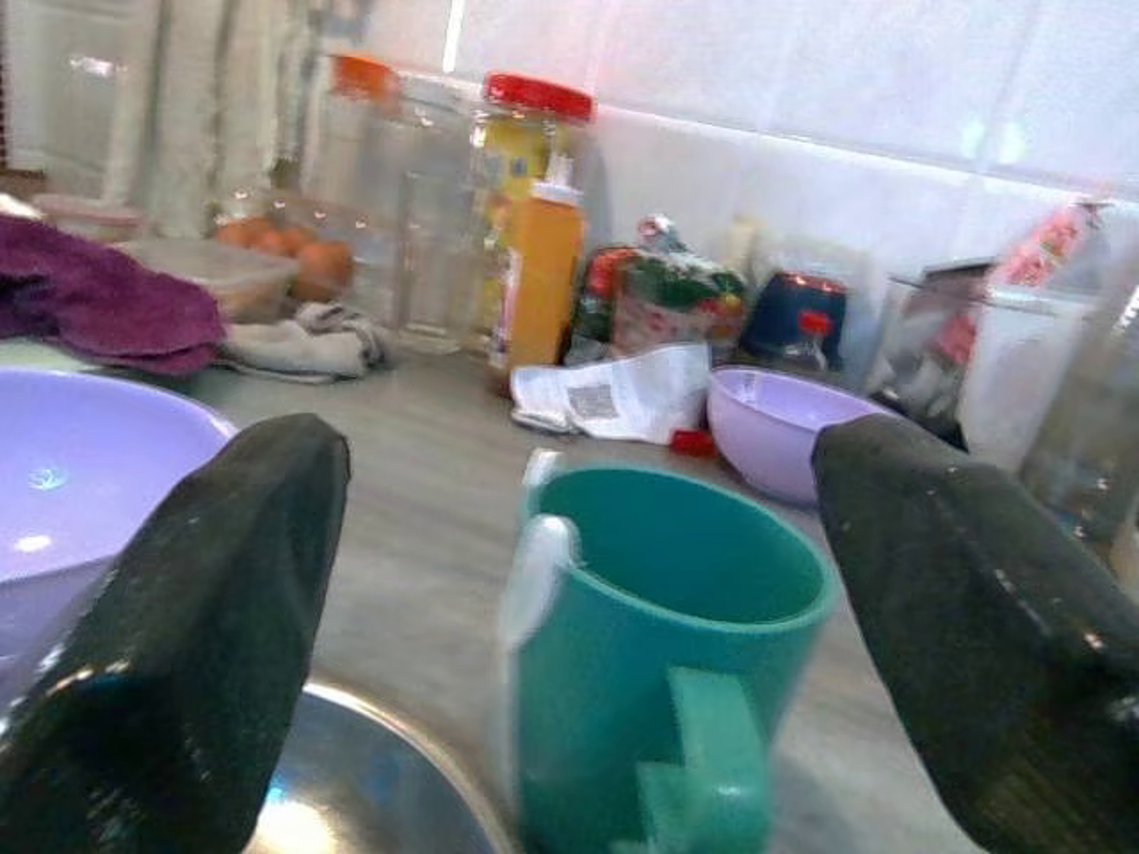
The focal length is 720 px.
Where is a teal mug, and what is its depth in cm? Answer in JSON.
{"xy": [662, 612], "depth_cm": 15.9}
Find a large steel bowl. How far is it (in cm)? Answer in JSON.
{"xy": [362, 781], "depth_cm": 17.8}
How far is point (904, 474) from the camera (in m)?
0.077
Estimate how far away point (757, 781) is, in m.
0.135
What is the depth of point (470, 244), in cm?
67.2
